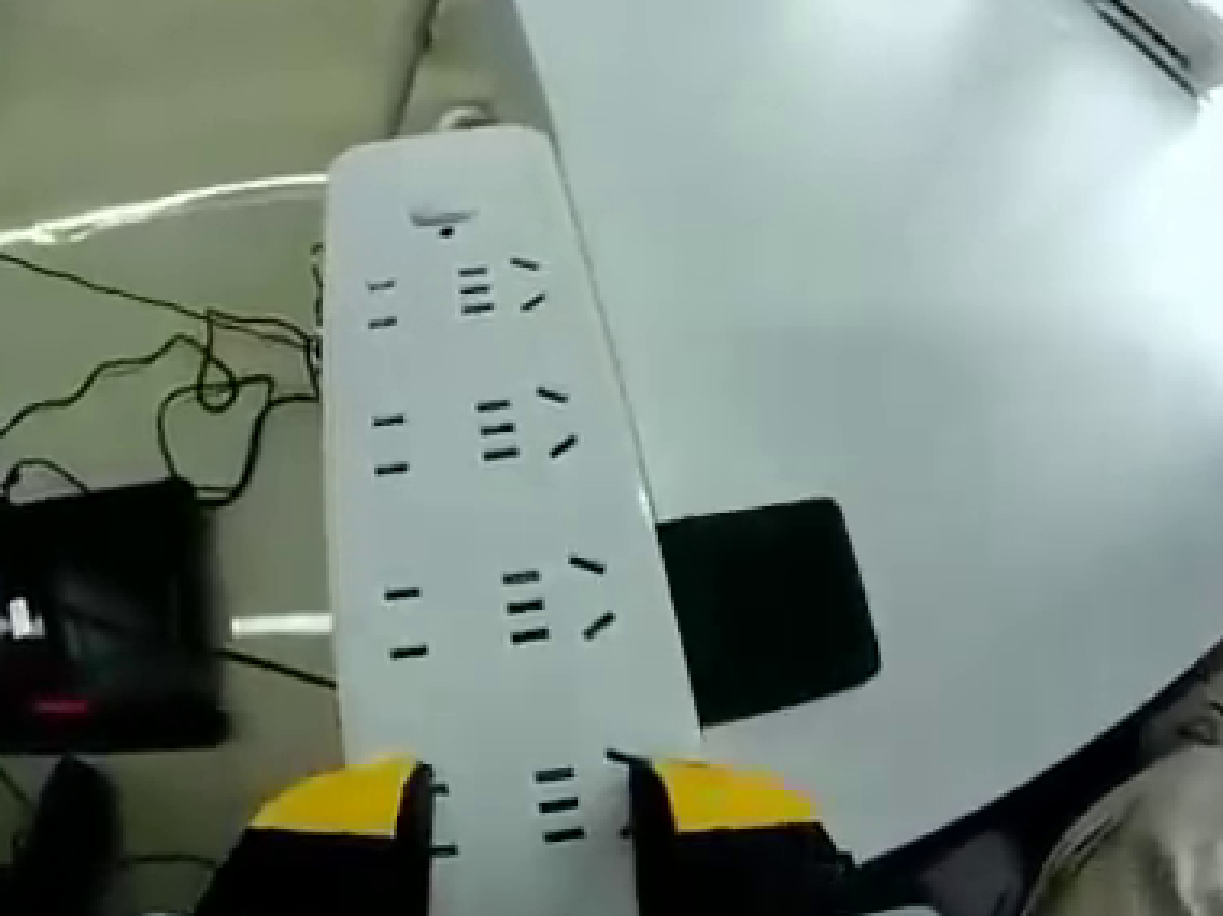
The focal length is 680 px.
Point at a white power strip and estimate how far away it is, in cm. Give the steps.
Location: (492, 527)
Edge pixels: (326, 579), (648, 510)
Size in the image = √((648 − 326)² + (579 − 510)²) = 329 px
Actual size ≈ 7.2 cm
Distance from the camera = focal length × actual size ÷ size in the image = 680 × 7.2 ÷ 329 = 14.9 cm
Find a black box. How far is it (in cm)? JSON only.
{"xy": [85, 617], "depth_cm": 77.2}
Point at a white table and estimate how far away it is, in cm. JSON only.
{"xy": [960, 230], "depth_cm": 23.3}
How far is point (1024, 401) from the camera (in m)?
0.196
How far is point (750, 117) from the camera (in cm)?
24.4
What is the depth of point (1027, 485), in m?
0.180
